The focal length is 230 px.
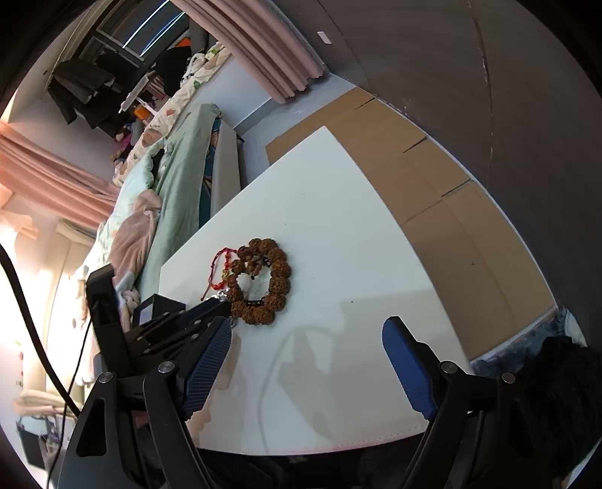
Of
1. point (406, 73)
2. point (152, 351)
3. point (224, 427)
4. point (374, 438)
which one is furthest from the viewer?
point (406, 73)

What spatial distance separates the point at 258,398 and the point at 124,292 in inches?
19.35

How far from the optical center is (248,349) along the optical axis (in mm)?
230

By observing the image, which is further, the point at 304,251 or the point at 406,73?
the point at 406,73

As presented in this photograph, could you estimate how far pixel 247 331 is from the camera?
0.24 m

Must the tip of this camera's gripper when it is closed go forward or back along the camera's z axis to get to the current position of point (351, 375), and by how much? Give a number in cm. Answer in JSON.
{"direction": "forward", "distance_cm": 3.1}

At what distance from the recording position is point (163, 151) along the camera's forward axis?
2.807ft

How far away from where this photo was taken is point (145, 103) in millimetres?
1162

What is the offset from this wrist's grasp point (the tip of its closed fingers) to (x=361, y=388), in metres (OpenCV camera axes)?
(0.042, 0.060, 0.022)

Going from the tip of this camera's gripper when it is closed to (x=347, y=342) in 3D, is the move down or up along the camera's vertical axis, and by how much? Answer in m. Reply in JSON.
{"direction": "down", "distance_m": 0.029}

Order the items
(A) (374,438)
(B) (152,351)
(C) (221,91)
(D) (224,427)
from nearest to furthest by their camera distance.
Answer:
(A) (374,438), (B) (152,351), (D) (224,427), (C) (221,91)

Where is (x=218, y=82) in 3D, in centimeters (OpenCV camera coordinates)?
(-59.9, -122.7, 118.4)

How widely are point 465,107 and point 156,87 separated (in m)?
2.50

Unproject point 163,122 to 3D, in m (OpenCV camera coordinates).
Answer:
(-1.051, -1.016, 1.276)

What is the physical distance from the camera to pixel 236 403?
21.1 cm

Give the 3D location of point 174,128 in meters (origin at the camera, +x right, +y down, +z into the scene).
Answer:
(-0.978, -0.985, 1.344)

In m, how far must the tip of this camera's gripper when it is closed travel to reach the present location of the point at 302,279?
0.09

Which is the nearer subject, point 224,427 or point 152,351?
point 152,351

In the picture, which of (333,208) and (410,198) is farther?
(410,198)

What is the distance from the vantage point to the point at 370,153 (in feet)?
2.65

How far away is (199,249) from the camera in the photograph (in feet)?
1.21

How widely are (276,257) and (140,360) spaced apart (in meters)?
0.17

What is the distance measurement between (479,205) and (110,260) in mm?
1119

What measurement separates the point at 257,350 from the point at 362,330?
114 mm

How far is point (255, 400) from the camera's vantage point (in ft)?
0.65

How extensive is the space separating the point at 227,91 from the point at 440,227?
1.60m

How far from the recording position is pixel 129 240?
0.56m
